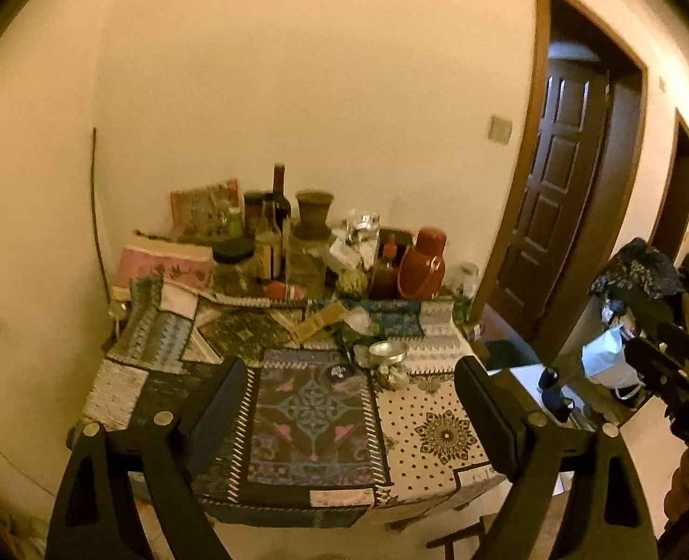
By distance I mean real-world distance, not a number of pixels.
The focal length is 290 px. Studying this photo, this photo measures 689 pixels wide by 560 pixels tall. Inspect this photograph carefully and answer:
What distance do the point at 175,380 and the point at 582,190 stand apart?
1.876 meters

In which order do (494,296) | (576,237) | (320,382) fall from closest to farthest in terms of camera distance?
(320,382)
(576,237)
(494,296)

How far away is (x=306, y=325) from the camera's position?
0.556 metres

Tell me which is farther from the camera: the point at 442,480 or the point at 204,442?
the point at 442,480

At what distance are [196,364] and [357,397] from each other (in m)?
0.287

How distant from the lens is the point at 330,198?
575 millimetres

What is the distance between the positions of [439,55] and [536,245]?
137.3 centimetres

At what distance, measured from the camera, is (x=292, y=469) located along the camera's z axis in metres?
0.321

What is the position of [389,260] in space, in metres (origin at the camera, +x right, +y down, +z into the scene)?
(0.100, -0.044, 0.640)

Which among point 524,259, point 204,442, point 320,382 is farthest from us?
point 524,259

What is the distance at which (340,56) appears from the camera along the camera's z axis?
605mm

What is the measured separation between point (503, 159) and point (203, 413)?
3.353 feet

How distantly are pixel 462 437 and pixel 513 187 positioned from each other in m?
0.842

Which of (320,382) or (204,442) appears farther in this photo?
(320,382)

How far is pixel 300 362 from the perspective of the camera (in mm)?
492

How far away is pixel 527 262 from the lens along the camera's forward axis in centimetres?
159.4

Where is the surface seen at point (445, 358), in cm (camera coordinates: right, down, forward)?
(20.2, 15.7, 53.4)

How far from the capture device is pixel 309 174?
2.567 feet

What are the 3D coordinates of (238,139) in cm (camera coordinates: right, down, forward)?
(-30.0, -39.6, 70.0)

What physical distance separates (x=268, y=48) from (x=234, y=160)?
1.124ft

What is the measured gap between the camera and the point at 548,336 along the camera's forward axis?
1449 millimetres

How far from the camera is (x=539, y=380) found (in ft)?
4.231

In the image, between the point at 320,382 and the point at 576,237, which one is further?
the point at 576,237
